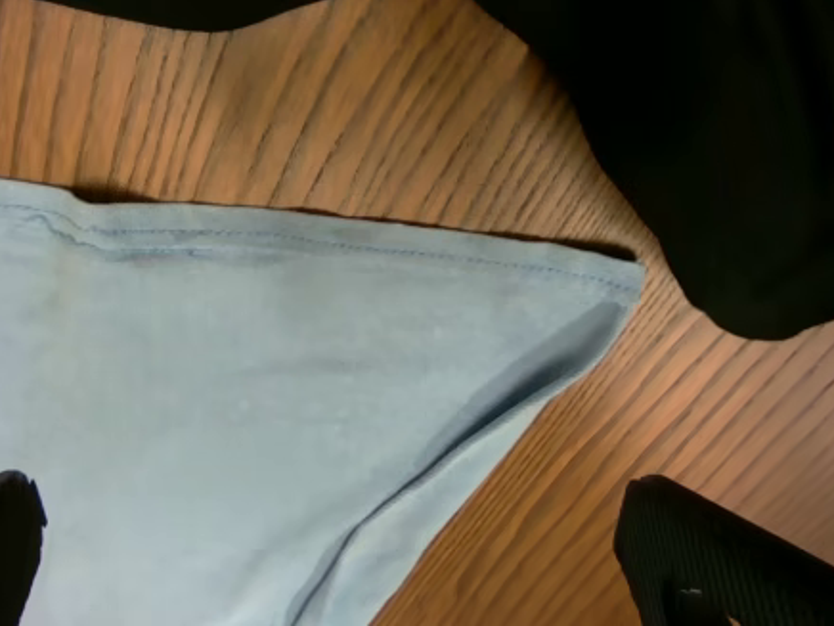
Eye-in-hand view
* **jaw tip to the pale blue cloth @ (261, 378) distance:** 5.4 inches
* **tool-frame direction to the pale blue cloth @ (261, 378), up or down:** down
